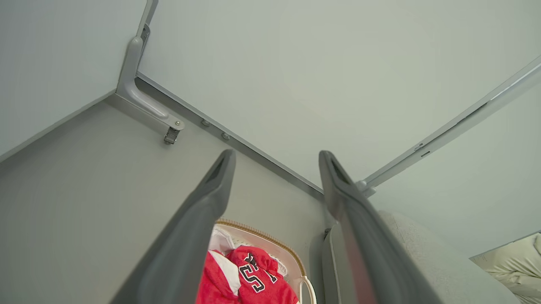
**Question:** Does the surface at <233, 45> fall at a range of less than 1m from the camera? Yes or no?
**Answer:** yes

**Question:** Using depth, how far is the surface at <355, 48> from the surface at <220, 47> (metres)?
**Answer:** My estimate is 0.403m.

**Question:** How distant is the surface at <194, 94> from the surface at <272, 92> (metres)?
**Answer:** My estimate is 0.272m.

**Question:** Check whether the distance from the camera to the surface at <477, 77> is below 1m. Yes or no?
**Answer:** yes

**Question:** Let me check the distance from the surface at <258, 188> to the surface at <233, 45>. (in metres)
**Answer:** approx 0.509m

